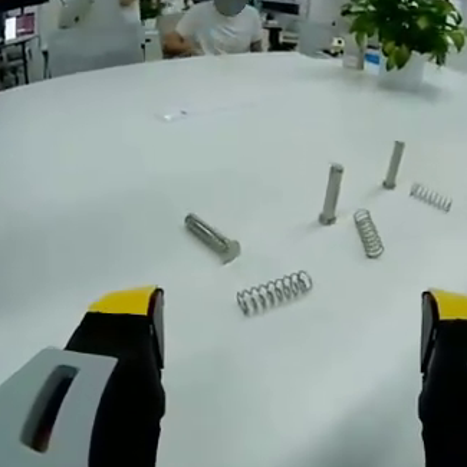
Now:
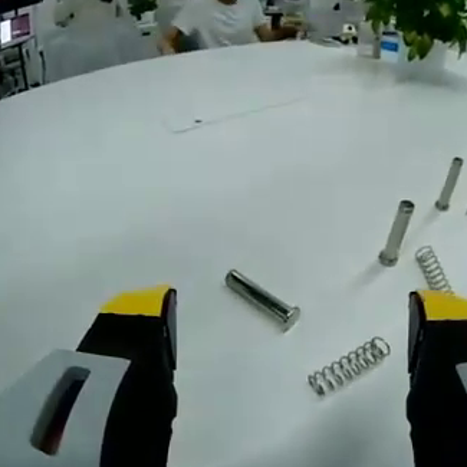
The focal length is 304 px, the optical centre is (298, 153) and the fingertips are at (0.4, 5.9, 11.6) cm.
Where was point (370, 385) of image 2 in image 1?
[291, 311]
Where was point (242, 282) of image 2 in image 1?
[196, 222]
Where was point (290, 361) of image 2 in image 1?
[227, 285]
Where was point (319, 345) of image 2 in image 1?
[253, 275]
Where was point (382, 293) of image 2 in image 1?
[318, 243]
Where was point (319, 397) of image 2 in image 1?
[245, 315]
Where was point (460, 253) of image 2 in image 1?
[400, 223]
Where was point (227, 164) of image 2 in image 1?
[202, 146]
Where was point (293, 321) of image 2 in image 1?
[234, 254]
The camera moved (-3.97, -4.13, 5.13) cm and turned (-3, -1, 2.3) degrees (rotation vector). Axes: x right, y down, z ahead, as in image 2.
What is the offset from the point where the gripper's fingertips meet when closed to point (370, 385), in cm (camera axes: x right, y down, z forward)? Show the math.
Same point in image 1: (291, 311)
Lens distortion: too large to triangulate
Depth ≈ 13.9 cm
Right of the camera ≈ 4.3 cm
Down from the camera ≈ 13.9 cm
Offset = (right, down, depth) - fingertips = (4.3, 13.9, 13.9) - (0.4, 5.9, 11.6) = (3.9, 8.0, 2.3) cm
Would the fingertips close on that exact spot? no
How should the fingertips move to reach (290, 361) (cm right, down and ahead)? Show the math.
Same point in image 1: (227, 285)
Lens distortion: too large to triangulate
Depth ≈ 15.4 cm
Right of the camera ≈ -0.5 cm
Down from the camera ≈ 12.7 cm
Offset = (right, down, depth) - fingertips = (-0.5, 12.7, 15.4) - (0.4, 5.9, 11.6) = (-0.9, 6.8, 3.8) cm
Would the fingertips close on that exact spot? no
